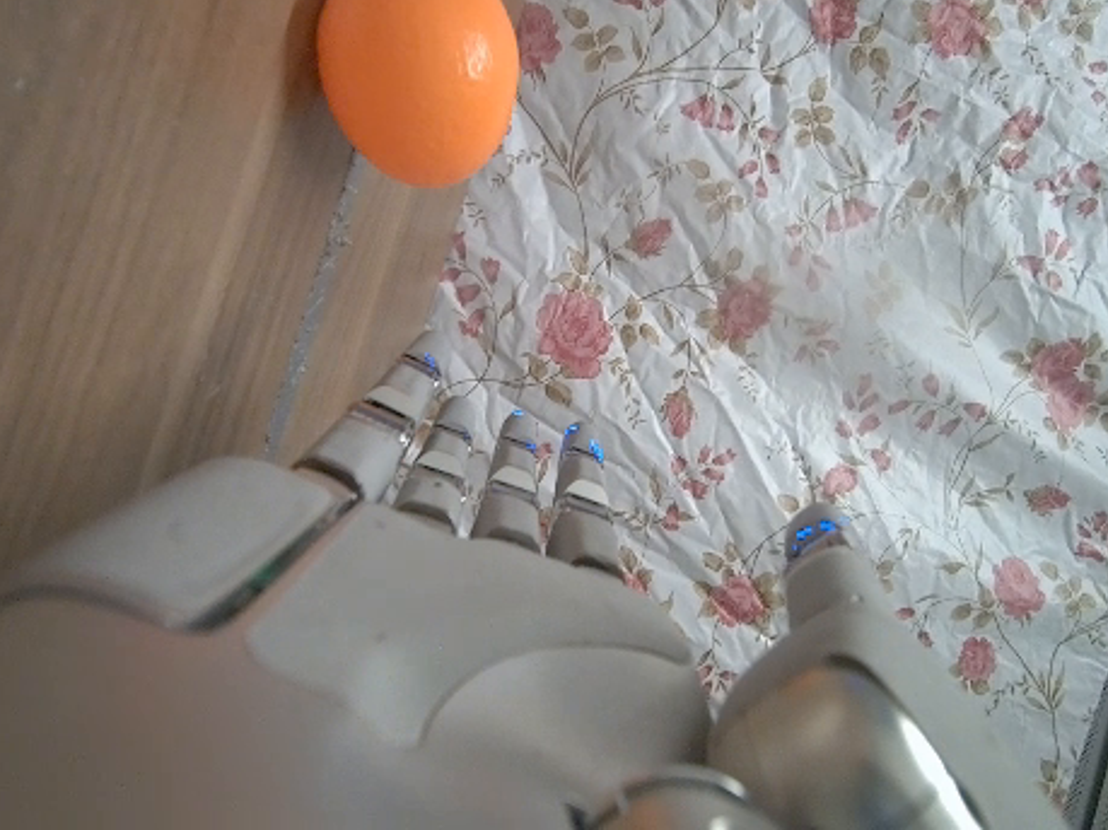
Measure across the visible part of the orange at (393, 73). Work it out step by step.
True size ≈ 7.0 cm
Endpoints: (322, 73), (517, 73)
Size in the image = 517 − 322 = 195 px
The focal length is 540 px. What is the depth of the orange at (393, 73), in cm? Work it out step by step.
Depth = focal length × true size ÷ size in the image = 540 × 7.0 ÷ 195 = 19.4 cm
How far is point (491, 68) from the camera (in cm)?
19.6
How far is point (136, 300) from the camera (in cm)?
15.0
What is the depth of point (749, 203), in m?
0.535
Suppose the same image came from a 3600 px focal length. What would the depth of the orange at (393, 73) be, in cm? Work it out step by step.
Depth = focal length × true size ÷ size in the image = 3600 × 7.0 ÷ 195 = 129.2 cm
